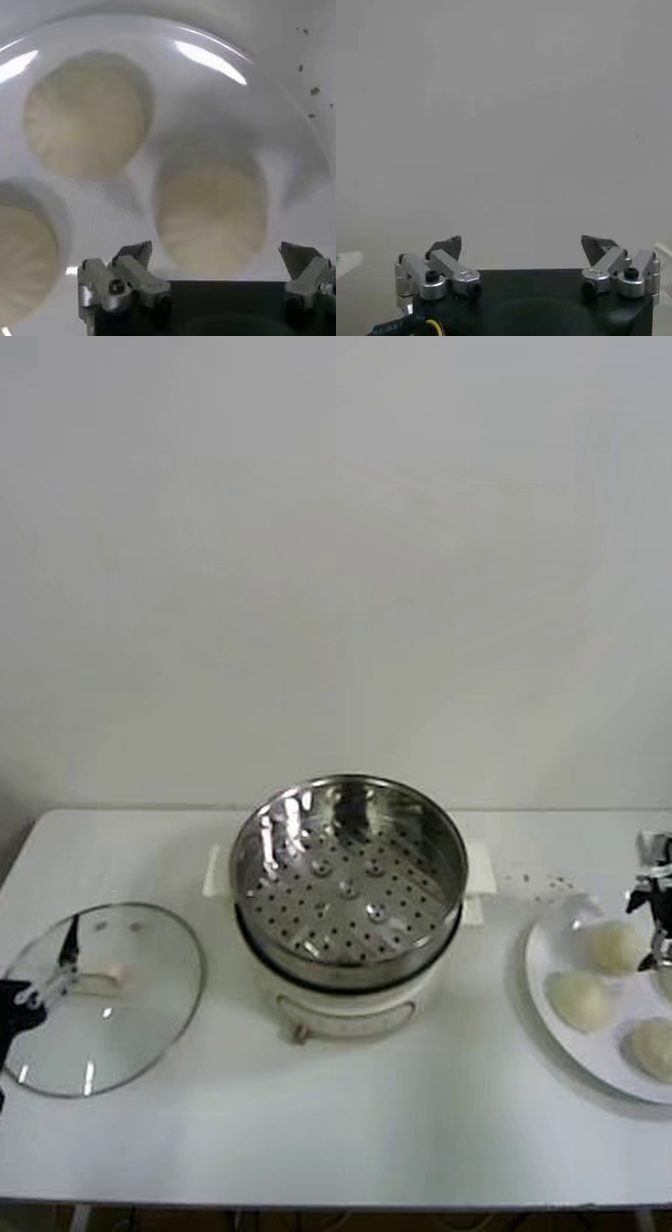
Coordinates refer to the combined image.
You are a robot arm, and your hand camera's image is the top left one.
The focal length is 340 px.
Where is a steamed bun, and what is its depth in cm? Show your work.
Position in the image: (211, 217)
Edges: (156, 221), (266, 221)
Span in the image = 266 - 156 = 110 px
True span ~ 8.4 cm
Distance = focal length * true span / span in the image = 340 * 8.4 / 110 = 26.0 cm
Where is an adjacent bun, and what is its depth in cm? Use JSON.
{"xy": [86, 119], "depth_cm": 24.5}
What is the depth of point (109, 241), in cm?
25.1
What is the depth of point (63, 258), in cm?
24.5
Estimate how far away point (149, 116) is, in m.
0.253
